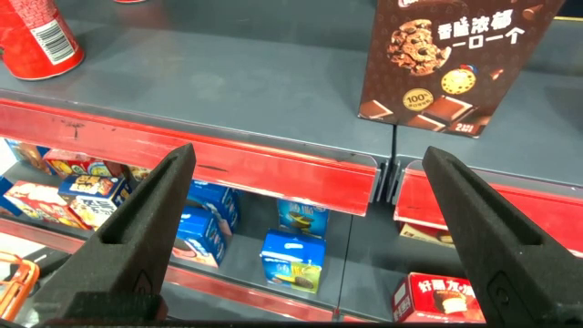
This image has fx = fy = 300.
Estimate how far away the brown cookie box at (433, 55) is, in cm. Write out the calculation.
Real size ≈ 8.8 cm
Edge pixels: (370, 45), (521, 69)
Apparent size = √((521 − 370)² + (69 − 45)²) = 153 px
Distance = focal length × real size / apparent size = 300 × 8.8 / 153 = 17.3 cm
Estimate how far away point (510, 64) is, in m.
0.172
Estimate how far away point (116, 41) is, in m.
0.341
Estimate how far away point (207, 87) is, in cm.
27.6
